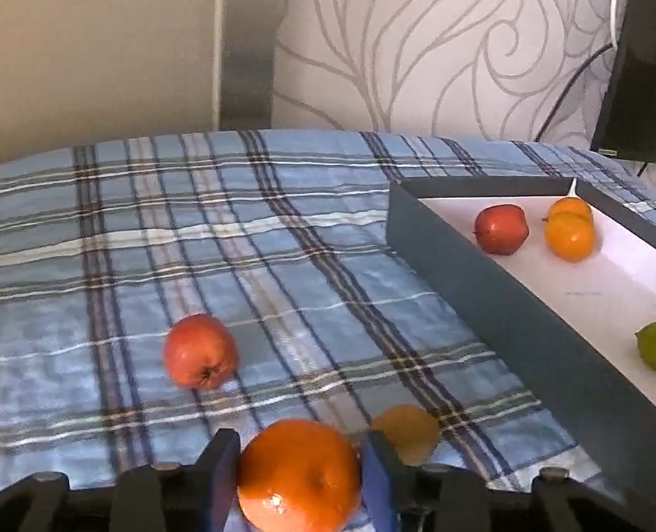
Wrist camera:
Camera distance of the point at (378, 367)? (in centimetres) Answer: about 23.6 cm
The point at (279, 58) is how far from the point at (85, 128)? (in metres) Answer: about 0.215 m
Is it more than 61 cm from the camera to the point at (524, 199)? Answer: no
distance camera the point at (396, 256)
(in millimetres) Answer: about 324 mm
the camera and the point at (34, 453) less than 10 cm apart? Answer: no
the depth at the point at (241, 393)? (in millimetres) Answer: about 216 mm
